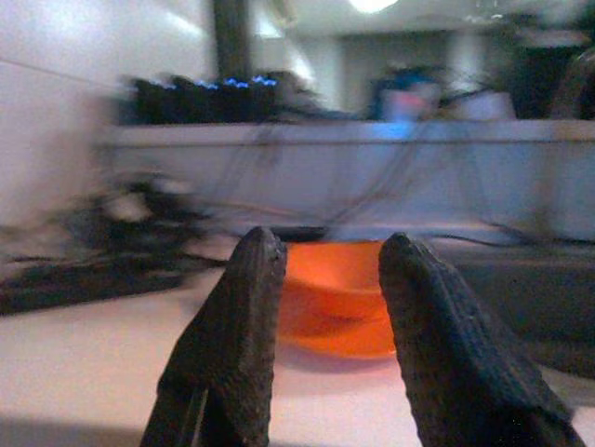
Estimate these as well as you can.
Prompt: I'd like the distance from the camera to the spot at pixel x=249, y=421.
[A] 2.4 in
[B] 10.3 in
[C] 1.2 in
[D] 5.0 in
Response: [A] 2.4 in

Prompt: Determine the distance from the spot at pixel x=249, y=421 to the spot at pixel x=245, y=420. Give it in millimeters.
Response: 1 mm

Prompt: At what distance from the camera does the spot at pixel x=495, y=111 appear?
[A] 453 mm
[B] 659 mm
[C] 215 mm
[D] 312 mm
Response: [B] 659 mm

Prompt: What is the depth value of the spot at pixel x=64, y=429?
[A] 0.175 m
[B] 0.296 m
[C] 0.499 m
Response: [B] 0.296 m

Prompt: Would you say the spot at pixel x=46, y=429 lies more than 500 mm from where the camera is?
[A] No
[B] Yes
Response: [A] No

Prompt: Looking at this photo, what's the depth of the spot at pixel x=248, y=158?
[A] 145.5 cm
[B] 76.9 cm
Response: [B] 76.9 cm

